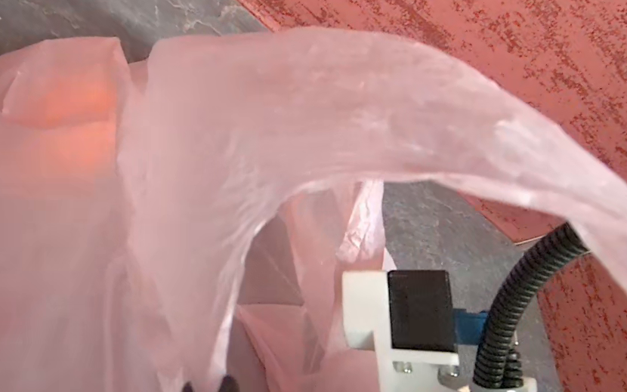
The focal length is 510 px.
How far back from the lens is the spot at pixel (437,229)?
a. 74.3 centimetres b. 128.2 centimetres
-> a.
Give me the range from the camera to the spot at pixel (34,12).
a. 60.9 centimetres b. 17.7 centimetres c. 32.8 centimetres
-> c.
From the camera's viewpoint, is the spot at pixel (26,38) closer in than the spot at pixel (381,22)?
a. No b. Yes
-> b.
How far is the spot at pixel (406,364) from me, looking through this camera?
a. 23.4 centimetres b. 11.8 centimetres c. 46.3 centimetres
-> a.
Give the depth of the spot at pixel (420,39) relative to the camera.
a. 211.1 centimetres b. 383.5 centimetres c. 63.9 centimetres d. 116.2 centimetres
-> c.
Please tell me the depth of the spot at pixel (562,372) as seen from the camera.
a. 56.0 centimetres b. 95.0 centimetres c. 161.2 centimetres
-> b.
How much is the distance from the spot at pixel (26,38) to the spot at pixel (34,12)?
a. 2.5 centimetres b. 5.3 centimetres c. 1.2 centimetres
-> a.
